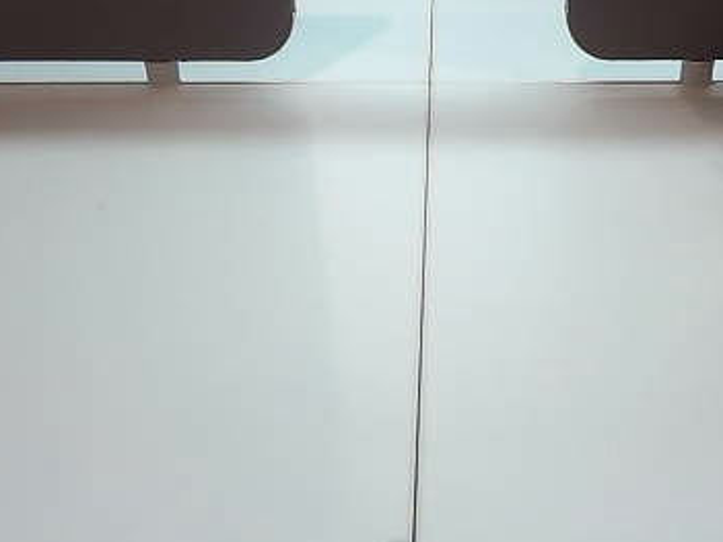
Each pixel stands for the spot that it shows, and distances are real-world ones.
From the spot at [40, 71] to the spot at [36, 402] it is 441 millimetres.
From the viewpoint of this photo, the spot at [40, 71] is 763 millimetres away.
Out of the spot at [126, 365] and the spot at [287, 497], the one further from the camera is the spot at [126, 365].
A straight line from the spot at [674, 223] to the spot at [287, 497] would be 278 millimetres long.
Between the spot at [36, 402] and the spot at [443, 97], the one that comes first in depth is the spot at [36, 402].
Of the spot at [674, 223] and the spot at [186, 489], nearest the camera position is the spot at [186, 489].
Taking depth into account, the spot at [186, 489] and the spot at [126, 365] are 84 millimetres apart.
